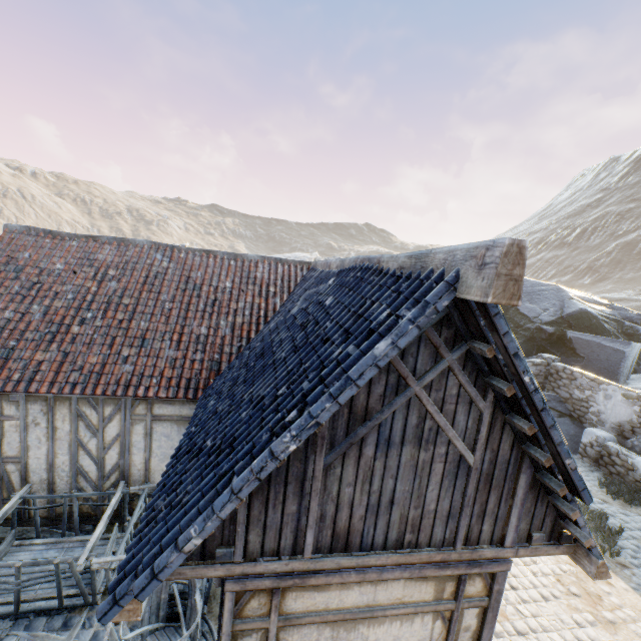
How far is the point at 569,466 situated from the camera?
2916 mm

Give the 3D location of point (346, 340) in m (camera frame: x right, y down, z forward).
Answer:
(0.24, 0.19, 3.07)

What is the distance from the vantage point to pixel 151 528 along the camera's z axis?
120 inches

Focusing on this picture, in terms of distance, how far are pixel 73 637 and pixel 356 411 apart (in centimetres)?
589

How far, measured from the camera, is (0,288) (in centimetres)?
703

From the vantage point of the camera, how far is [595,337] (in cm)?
1527

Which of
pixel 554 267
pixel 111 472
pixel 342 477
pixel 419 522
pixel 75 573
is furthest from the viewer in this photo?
pixel 554 267

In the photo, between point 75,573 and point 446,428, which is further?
point 75,573

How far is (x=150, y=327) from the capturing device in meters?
7.24

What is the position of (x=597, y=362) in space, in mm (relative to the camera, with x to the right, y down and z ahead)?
(12920, 1939, 14953)

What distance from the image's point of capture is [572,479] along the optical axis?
2.97 m

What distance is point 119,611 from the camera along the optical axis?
8.20 feet

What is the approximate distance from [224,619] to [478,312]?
3582 mm

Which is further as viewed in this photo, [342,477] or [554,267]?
[554,267]

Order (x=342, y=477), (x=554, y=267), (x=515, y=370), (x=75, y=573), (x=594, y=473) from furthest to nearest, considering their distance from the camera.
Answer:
(x=554, y=267), (x=594, y=473), (x=75, y=573), (x=342, y=477), (x=515, y=370)

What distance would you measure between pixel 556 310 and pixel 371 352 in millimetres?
19676

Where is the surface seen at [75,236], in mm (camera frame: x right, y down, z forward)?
(-6327, -2161, 8281)

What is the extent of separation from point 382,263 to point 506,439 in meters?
2.30

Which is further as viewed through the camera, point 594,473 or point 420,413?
point 594,473

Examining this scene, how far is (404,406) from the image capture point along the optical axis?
2.99m

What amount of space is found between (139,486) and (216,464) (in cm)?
482

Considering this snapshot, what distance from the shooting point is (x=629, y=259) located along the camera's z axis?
64000mm

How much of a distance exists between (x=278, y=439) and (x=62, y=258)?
331 inches
